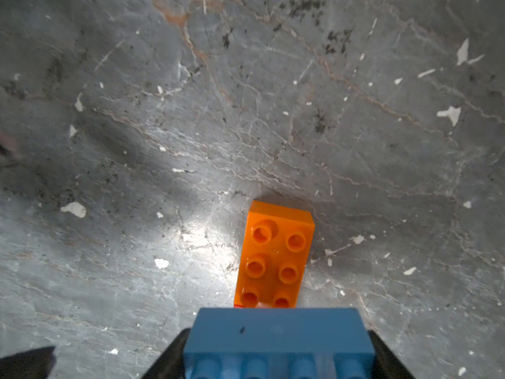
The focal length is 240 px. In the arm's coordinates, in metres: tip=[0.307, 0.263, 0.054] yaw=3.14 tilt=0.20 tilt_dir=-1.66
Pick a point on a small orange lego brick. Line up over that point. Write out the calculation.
Small orange lego brick: at (280, 227)
Where the gripper would land: (283, 341)
Offset right in the picture ≈ -0.001 m
Offset up in the picture ≈ 0.036 m
Picture right, in the arm's axes = (cos(yaw), sin(yaw)) = (cos(3.14), sin(3.14)) = (-1.000, 0.002)
Picture up, in the arm's axes = (-sin(yaw), cos(yaw)) = (-0.002, -1.000)
Move = offset right × picture right + offset up × picture up = -0.001 × (-1.000, 0.002) + 0.036 × (-0.002, -1.000) = (0.001, -0.036) m
New position = tip + move = (0.307, 0.263) + (0.001, -0.036) = (0.308, 0.227) m
Distance to move = √(0.001² + (-0.036)²) = 0.036 m
Lined up before moving (within 0.02 m)? 0.036 ≥ 0.02, so no
